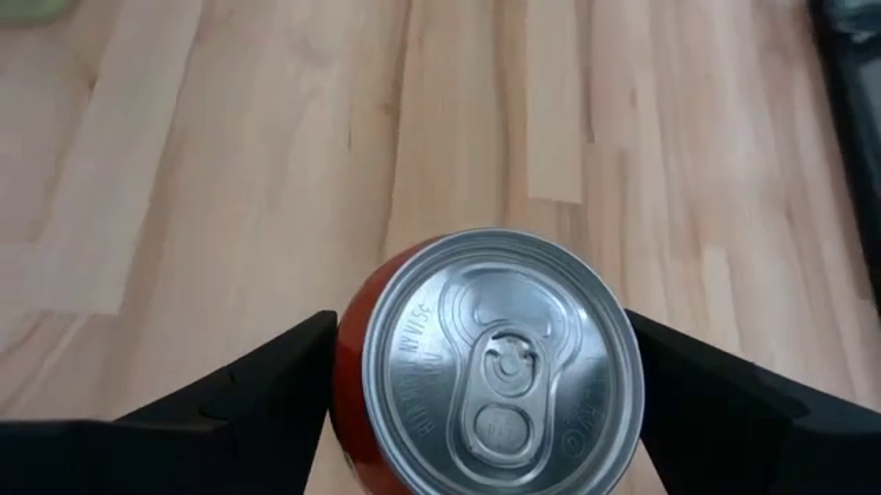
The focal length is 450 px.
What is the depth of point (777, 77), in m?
0.401
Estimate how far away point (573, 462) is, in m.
0.078
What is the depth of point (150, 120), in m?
0.268
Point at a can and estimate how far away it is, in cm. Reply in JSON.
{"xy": [490, 396], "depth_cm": 7.9}
